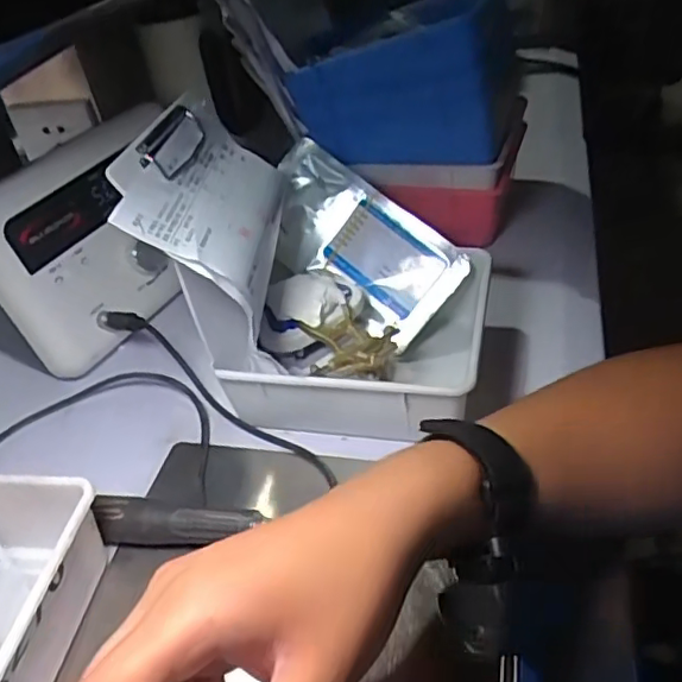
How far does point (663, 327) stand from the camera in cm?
180.3

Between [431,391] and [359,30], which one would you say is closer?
[431,391]

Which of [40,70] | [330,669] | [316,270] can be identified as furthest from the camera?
[40,70]

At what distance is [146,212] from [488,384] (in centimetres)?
29.2

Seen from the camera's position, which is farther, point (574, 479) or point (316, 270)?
point (316, 270)

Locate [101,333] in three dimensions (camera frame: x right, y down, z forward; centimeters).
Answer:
(-18.9, -0.6, 53.2)

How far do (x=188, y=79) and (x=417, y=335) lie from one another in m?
0.33

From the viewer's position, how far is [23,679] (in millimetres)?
322

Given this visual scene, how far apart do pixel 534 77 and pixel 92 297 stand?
2.029 ft

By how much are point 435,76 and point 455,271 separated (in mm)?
183

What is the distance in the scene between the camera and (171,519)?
15.80 inches

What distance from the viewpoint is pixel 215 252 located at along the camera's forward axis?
0.38 meters

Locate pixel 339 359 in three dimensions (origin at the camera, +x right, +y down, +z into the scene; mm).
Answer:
(-1, 12, 436)

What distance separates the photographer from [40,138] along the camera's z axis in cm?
62.8

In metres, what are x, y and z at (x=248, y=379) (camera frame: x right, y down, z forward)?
(-0.059, 0.025, 0.431)

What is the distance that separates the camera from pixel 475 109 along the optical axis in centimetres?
70.7

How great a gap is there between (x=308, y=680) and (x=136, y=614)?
0.07 metres

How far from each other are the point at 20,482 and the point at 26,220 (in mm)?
199

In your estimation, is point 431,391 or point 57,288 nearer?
point 431,391

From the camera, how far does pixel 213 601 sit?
0.750 feet

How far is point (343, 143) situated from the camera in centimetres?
64.7

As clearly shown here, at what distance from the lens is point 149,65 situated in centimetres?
63.2

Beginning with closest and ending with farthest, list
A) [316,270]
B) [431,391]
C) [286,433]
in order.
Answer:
[431,391] → [286,433] → [316,270]
